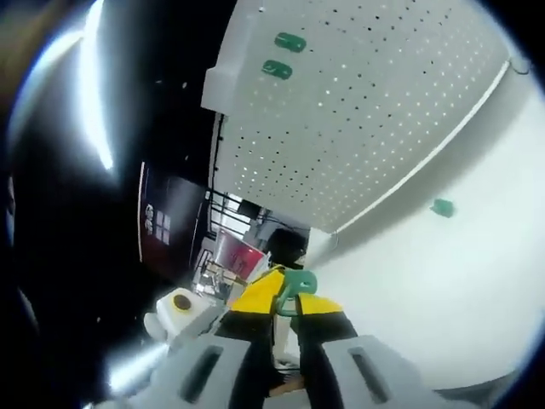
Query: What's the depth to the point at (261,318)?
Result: 7.2 cm
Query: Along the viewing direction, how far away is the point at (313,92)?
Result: 23.2 cm
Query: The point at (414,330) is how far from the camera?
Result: 16.1 cm
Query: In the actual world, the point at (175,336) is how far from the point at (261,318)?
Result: 14.2 cm
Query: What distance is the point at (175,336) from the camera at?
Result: 12.6 cm
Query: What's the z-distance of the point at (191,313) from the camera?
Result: 16.0 cm
